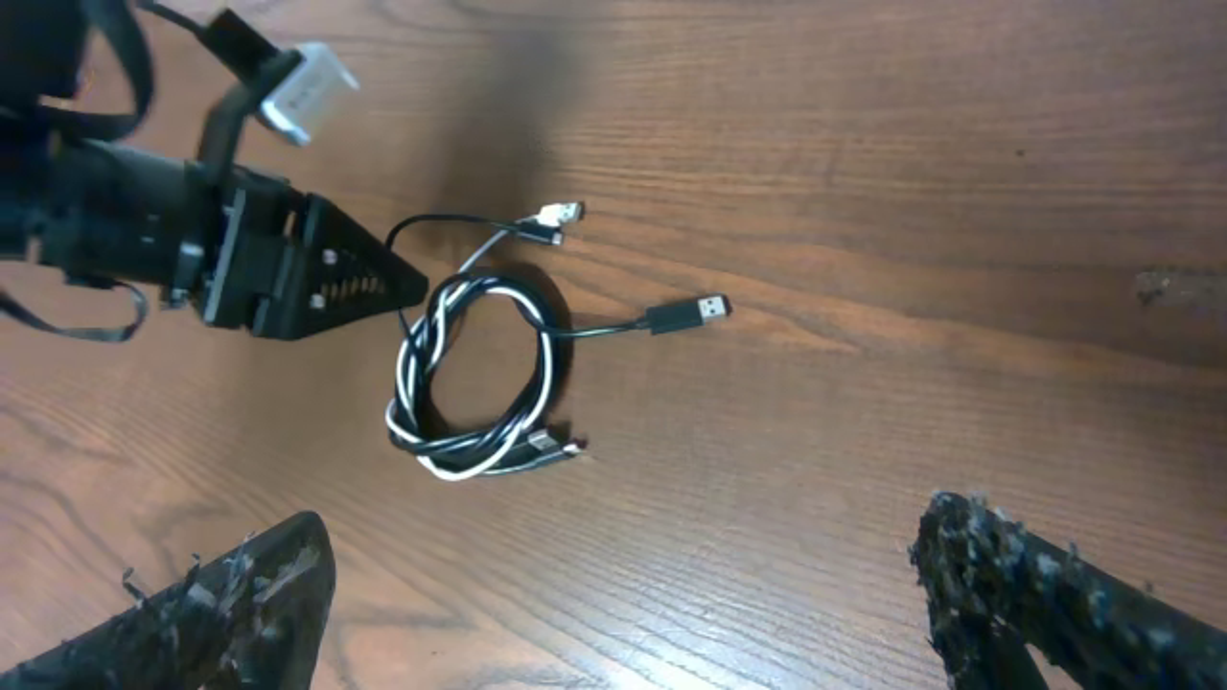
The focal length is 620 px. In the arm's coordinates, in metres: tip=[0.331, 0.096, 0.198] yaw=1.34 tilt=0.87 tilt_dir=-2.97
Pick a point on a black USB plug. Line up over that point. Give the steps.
Black USB plug: at (683, 315)
Spot straight below the gripper: (807, 574)
Gap right in the picture: about -0.049 m
Gap up in the picture: about 0.127 m
Picture right, in the arm's axes = (cos(yaw), sin(yaw)) = (cos(1.34), sin(1.34)) = (0.229, 0.973)
Picture up, in the arm's axes = (-sin(yaw), cos(yaw)) = (-0.973, 0.229)
Move = gap right * picture right + gap up * picture up = -0.049 * (0.229, 0.973) + 0.127 * (-0.973, 0.229) = (-0.135, -0.019) m
Goal = tip + move = (0.331, 0.096) + (-0.135, -0.019) = (0.196, 0.077) m
Distance to move = sqrt((-0.135)^2 + (-0.019)^2) = 0.136 m
Lined up to begin with (within 0.02 m)? 0.136 >= 0.02, so no
